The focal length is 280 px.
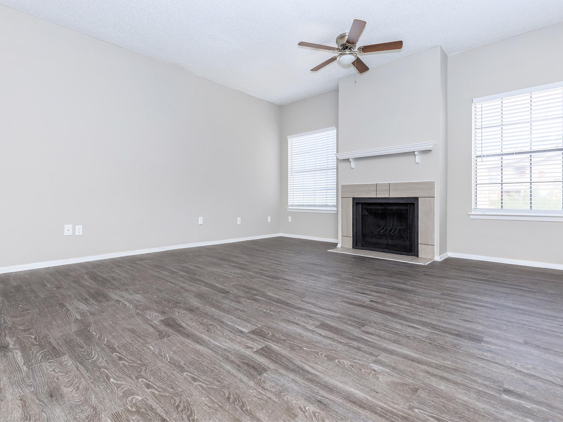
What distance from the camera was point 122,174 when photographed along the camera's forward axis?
3872 millimetres

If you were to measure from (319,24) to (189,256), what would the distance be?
326cm

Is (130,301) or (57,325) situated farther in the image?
(130,301)

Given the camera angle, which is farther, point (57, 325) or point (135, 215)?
point (135, 215)

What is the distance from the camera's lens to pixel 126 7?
3032 mm

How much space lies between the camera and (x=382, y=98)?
4.06 meters

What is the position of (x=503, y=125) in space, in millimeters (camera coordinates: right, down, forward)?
(2756, -1065, 3391)

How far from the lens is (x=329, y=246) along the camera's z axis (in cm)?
467

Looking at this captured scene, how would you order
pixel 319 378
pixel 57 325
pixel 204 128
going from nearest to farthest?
1. pixel 319 378
2. pixel 57 325
3. pixel 204 128

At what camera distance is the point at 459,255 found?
146 inches

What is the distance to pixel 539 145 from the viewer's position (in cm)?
316

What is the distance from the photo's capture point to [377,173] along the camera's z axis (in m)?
4.16

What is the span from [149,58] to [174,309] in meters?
3.72

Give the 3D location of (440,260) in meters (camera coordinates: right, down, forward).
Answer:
(2.04, 0.63, 3.55)

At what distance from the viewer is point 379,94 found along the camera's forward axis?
4086mm

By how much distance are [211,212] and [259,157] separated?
61.0 inches

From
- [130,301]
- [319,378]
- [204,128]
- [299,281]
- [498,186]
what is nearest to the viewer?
[319,378]

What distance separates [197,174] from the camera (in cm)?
469

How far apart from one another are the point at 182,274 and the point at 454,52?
4382mm

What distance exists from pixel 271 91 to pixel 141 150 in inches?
99.9

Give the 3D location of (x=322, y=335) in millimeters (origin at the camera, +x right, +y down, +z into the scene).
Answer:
(234, 698, 1578)

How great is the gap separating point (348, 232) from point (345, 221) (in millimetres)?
186

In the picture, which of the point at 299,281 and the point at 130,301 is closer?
the point at 130,301
